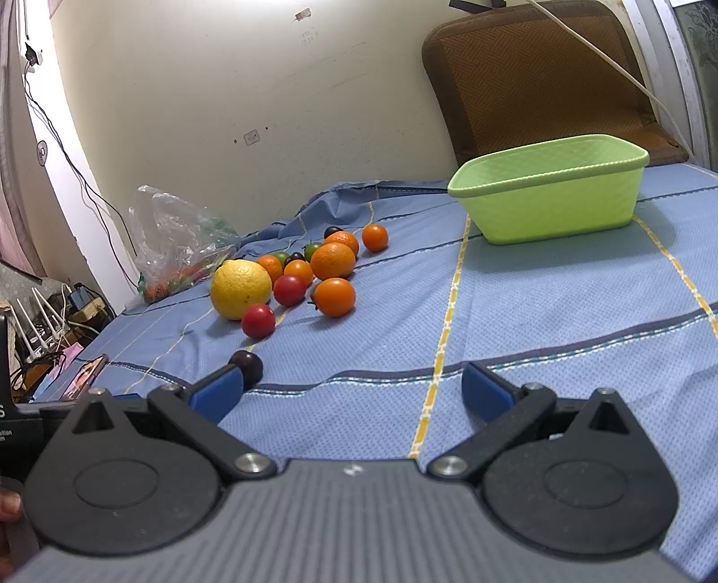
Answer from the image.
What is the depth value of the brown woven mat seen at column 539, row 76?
38.0 cm

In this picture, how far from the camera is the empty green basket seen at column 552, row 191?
19.8 cm

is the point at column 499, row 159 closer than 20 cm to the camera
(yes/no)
no

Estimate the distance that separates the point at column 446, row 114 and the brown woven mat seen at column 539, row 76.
17.2 cm

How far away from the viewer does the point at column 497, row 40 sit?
36.9 cm

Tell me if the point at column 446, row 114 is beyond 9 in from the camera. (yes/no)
yes

